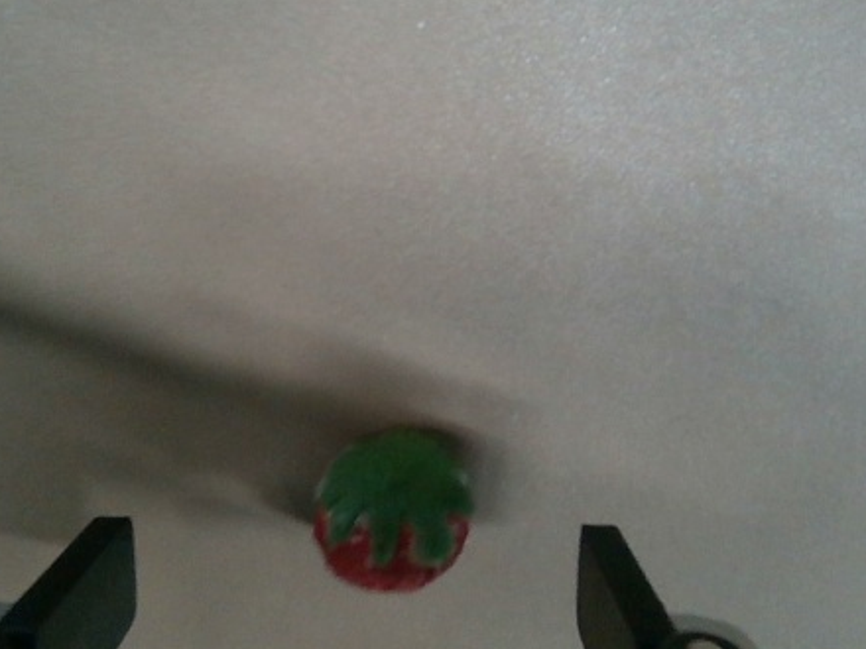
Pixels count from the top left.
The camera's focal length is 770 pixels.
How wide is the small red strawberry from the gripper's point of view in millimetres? 30 millimetres
